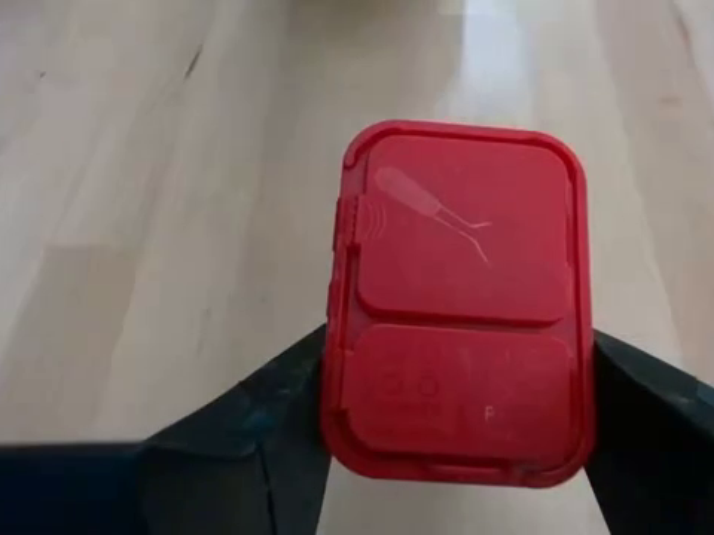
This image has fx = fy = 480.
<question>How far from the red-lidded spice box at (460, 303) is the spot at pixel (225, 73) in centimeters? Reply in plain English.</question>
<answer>~25.2cm</answer>
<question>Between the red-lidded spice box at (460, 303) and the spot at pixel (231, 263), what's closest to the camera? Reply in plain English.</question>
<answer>The red-lidded spice box at (460, 303) is nearer the lens.</answer>
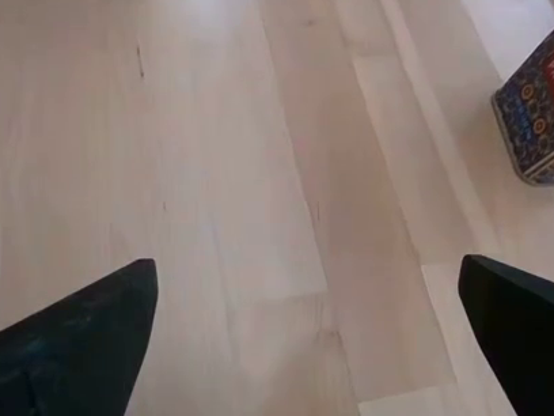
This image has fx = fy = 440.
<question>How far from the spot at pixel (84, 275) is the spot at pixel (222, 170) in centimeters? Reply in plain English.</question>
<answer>~8.0cm</answer>
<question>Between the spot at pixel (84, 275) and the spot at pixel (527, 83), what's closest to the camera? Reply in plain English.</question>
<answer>The spot at pixel (84, 275) is nearer the lens.</answer>
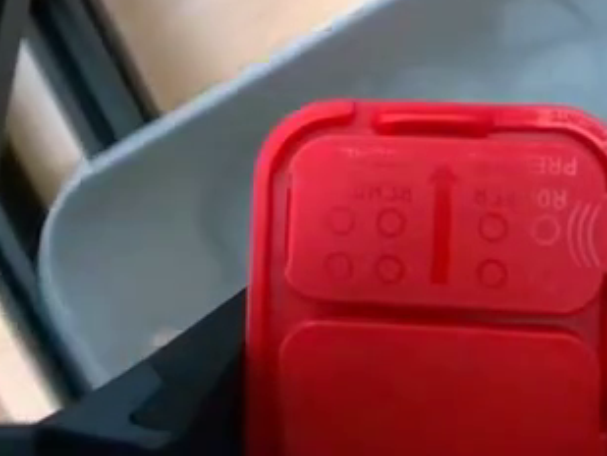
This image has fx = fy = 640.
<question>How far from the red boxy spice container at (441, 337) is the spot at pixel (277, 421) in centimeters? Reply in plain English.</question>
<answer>~2.3cm</answer>
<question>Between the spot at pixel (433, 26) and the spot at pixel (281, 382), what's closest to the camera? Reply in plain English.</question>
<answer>The spot at pixel (281, 382) is nearer the lens.</answer>
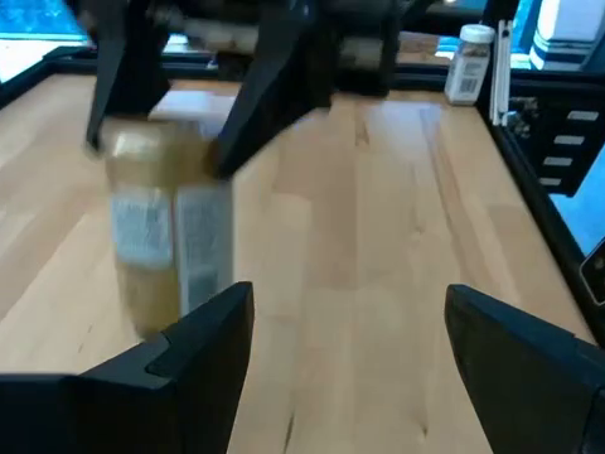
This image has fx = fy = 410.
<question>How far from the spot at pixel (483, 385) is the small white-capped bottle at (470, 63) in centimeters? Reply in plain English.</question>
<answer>~60.6cm</answer>
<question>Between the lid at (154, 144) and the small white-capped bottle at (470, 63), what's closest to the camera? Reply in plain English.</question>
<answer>The lid is nearer the lens.</answer>
